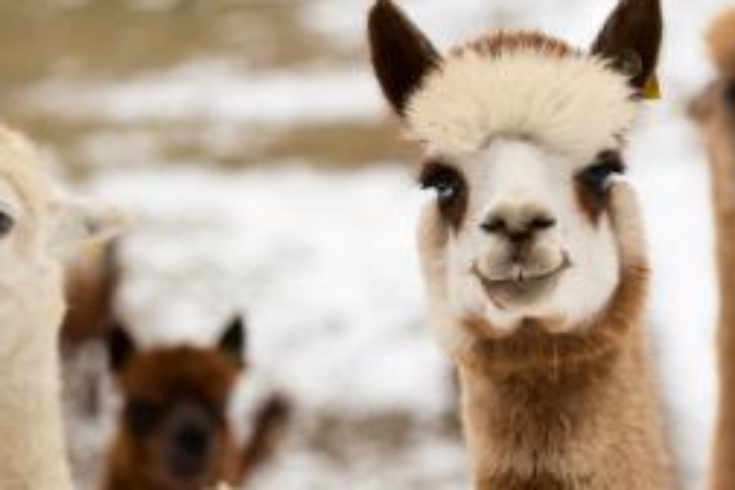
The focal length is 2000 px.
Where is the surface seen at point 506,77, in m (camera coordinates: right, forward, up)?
(0.20, 2.91, 0.24)

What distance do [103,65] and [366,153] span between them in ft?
18.6

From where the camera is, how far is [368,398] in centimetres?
1061

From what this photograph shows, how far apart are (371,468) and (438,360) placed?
5.45 feet

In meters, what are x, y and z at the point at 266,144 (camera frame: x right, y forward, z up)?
(-0.86, 17.01, 0.86)

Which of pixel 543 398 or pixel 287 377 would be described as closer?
pixel 543 398

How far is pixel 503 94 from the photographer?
9.47 ft

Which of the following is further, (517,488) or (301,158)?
(301,158)

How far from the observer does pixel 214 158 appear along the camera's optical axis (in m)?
16.6

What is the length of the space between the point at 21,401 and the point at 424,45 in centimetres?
117

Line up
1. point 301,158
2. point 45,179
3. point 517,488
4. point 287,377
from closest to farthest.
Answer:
point 517,488 → point 45,179 → point 287,377 → point 301,158

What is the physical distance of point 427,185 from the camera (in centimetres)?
295

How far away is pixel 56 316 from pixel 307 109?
14.6 metres

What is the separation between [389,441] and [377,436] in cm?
12

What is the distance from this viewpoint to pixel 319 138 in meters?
17.1

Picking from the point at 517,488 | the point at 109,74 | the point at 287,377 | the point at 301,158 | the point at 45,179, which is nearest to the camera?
the point at 517,488

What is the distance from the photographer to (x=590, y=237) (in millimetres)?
2866

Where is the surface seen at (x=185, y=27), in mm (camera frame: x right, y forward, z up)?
(-2088, 22890, 2491)

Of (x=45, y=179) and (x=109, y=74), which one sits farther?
(x=109, y=74)

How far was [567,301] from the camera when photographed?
2779 mm

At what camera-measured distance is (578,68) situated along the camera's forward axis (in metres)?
2.93

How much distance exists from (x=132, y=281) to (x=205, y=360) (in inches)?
275

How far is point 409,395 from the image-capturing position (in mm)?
10632
